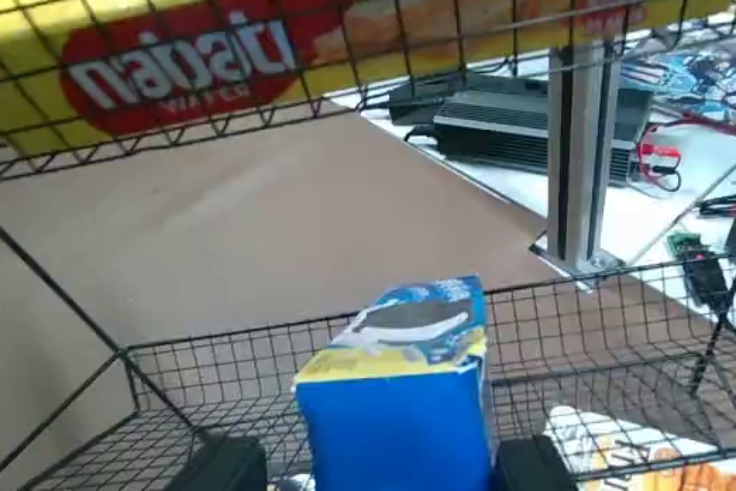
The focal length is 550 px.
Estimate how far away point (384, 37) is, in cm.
12.8
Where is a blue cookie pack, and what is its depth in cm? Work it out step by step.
Pixel: (388, 397)
Opposite edges: (305, 415), (481, 402)
Size in the image = √((481 − 305)² + (415 − 402)²) = 176 px
Real size ≈ 5.2 cm
Distance from the camera = focal length × real size / size in the image = 550 × 5.2 / 176 = 16.2 cm
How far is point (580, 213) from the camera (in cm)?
49.0
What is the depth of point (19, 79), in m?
0.13
